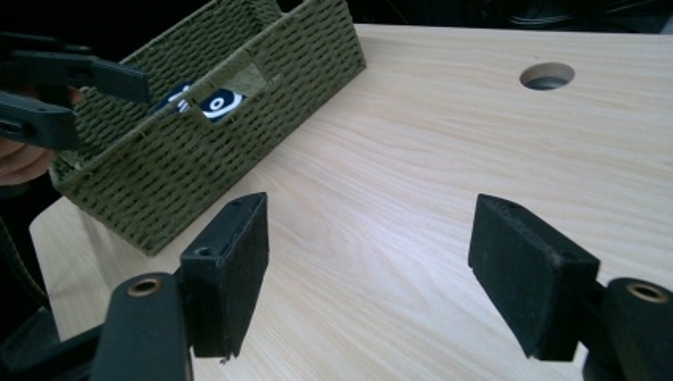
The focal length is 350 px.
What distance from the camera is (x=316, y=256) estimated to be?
1.025 ft

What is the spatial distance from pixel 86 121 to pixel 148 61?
12.9cm

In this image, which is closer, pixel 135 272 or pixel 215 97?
pixel 135 272

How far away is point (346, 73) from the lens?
478 mm

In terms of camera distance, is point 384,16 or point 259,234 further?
point 384,16

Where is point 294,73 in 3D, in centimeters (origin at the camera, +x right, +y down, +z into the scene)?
(-5.1, -14.4, 42.6)

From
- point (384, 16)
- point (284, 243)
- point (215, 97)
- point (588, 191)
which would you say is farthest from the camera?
point (384, 16)

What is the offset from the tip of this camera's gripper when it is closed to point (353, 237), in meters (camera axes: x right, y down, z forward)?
(0.007, 0.036, 0.200)

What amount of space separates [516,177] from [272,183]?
0.252 metres

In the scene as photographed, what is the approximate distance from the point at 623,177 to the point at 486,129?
117mm

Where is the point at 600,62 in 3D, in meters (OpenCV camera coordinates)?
(0.267, -0.129, 0.346)

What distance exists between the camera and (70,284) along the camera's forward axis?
16.13 inches

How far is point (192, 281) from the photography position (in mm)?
68

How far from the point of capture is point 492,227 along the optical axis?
0.291 ft

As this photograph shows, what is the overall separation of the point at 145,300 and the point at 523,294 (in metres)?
0.077

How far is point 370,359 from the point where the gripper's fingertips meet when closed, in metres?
0.170

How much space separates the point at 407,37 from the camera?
1.687 ft

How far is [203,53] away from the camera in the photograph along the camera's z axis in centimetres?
58.8

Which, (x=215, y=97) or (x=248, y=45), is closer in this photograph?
(x=248, y=45)

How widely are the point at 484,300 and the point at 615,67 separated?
0.912 feet

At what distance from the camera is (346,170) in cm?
37.2

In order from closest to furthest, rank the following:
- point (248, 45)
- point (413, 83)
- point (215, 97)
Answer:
point (248, 45)
point (413, 83)
point (215, 97)

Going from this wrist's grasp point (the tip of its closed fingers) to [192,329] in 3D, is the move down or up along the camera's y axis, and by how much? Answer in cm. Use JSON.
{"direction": "down", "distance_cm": 2.2}

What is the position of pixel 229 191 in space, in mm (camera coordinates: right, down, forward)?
(-130, 1, 421)

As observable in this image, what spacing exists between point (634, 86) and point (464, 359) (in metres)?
0.293

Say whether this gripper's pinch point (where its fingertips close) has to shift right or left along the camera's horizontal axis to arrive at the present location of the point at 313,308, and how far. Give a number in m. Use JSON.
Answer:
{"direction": "left", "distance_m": 0.027}

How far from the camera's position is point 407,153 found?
0.357 m
